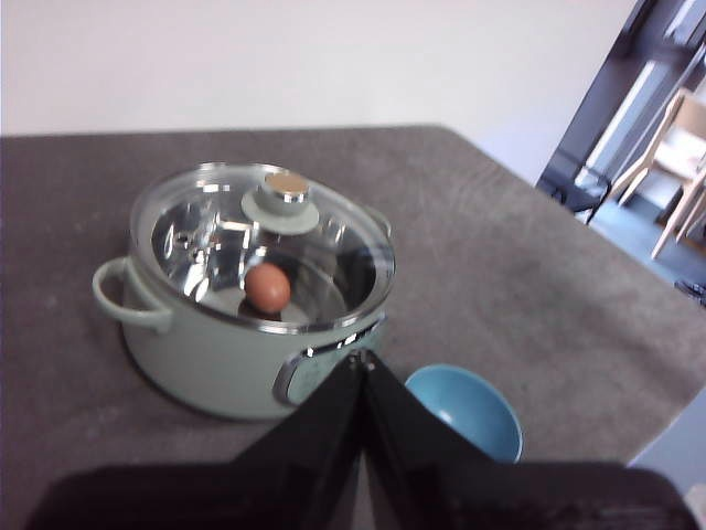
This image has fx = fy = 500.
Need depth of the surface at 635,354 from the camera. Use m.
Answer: About 0.707 m
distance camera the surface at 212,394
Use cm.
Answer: About 41.1 cm
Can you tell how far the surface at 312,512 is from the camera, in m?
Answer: About 0.071 m
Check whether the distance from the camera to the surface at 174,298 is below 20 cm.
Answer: No
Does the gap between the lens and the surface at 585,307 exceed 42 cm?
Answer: Yes
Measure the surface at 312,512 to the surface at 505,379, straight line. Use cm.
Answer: About 56.3 cm
